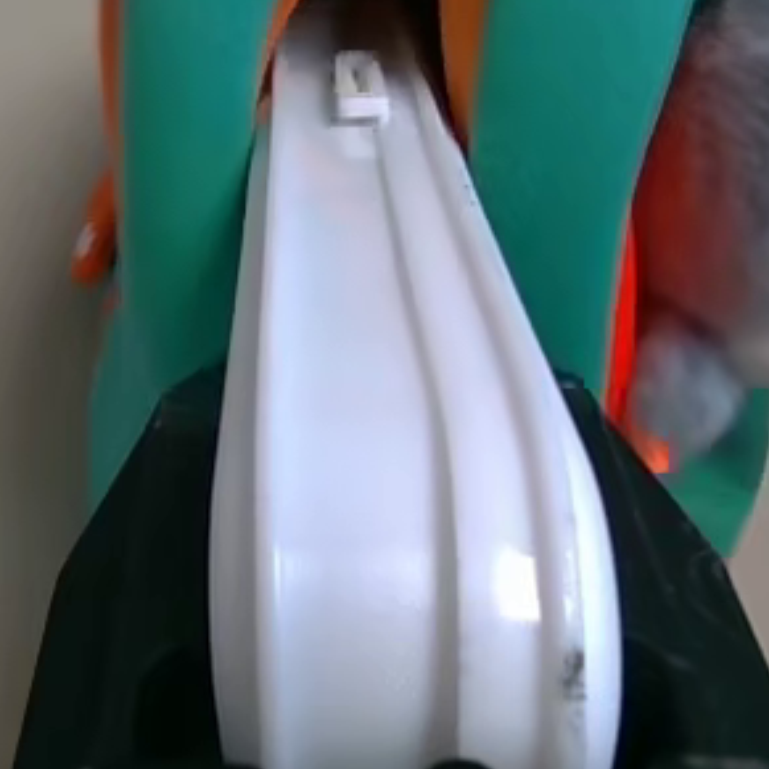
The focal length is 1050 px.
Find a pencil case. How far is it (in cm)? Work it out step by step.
Pixel: (395, 479)
Opposite edges: (223, 410), (566, 410)
Size in the image = 566 − 223 = 343 px
Real size ≈ 2.8 cm
Depth = focal length × real size / size in the image = 1050 × 2.8 / 343 = 8.6 cm
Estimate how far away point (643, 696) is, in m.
0.074
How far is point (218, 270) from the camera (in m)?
0.142
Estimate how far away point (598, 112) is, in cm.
12.7
